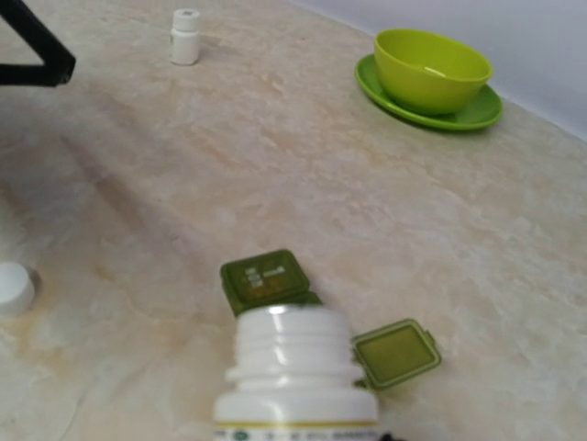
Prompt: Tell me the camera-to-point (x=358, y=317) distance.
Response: 25.2cm

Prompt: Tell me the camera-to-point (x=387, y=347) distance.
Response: 21.7cm

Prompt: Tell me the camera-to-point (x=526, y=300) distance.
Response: 27.4cm

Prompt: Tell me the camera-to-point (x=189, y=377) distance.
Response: 21.4cm

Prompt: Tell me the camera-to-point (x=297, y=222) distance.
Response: 30.1cm

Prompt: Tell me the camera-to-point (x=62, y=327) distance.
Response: 22.3cm

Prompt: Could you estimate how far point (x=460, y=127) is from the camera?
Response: 39.1cm

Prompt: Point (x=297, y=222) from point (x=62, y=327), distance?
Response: 15.4cm

